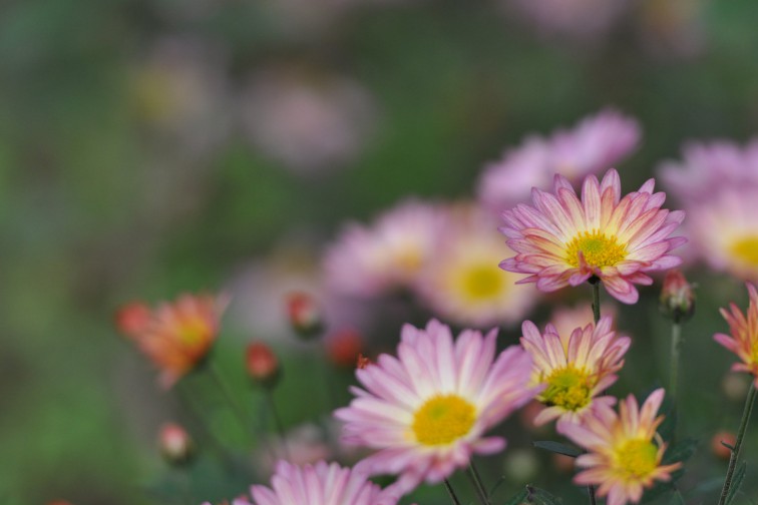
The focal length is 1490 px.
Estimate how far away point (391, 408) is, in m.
0.364
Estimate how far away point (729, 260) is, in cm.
48.8
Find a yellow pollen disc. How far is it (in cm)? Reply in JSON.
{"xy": [443, 420], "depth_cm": 35.7}
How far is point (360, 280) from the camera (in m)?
0.574
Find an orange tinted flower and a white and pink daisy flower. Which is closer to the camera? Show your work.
Orange tinted flower: pixel (178, 334), depth ~ 46.6 cm
White and pink daisy flower: pixel (434, 402), depth ~ 36.4 cm
Compare the depths: 36.4 < 46.6
Answer: white and pink daisy flower
